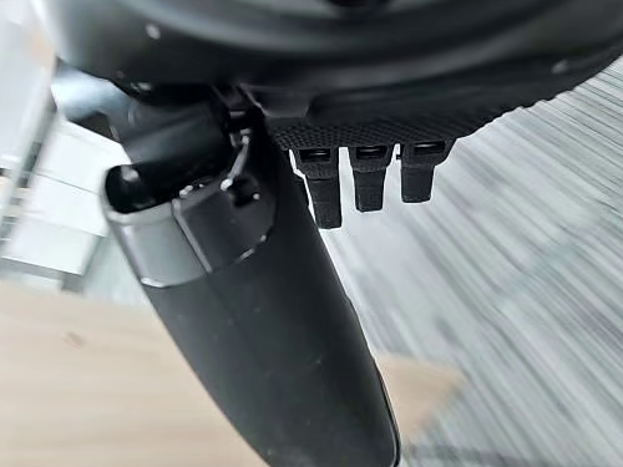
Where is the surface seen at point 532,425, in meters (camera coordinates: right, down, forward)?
(0.345, 0.300, 0.583)

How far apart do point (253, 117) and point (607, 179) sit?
0.746 metres

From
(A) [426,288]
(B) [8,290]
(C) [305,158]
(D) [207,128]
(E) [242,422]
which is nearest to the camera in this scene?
(D) [207,128]

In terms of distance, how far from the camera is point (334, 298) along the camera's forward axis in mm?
79

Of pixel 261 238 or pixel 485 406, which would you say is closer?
pixel 261 238

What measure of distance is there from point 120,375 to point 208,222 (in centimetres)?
33.8

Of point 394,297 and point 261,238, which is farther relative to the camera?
point 394,297

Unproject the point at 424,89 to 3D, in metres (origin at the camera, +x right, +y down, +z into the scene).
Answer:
(0.017, -0.021, 0.056)

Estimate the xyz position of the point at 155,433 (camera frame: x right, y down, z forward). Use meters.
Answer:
(-0.158, 0.203, 0.385)

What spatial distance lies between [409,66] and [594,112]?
0.806 metres

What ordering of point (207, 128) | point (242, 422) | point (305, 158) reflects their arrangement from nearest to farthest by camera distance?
point (207, 128) < point (242, 422) < point (305, 158)

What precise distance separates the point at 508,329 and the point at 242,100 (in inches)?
28.05

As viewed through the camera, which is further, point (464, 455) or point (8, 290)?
point (464, 455)

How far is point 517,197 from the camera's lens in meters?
0.716

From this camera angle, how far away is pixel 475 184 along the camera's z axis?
2.590 feet

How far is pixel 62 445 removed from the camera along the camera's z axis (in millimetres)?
345

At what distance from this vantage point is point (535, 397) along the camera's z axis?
59.3 centimetres

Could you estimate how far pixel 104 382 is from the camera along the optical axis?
1.088 feet

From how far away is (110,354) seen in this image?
1.056ft

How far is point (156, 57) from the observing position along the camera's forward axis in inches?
1.96

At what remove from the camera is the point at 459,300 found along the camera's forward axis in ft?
2.412

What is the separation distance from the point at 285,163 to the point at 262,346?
1.37 inches

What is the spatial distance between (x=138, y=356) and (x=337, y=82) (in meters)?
0.346
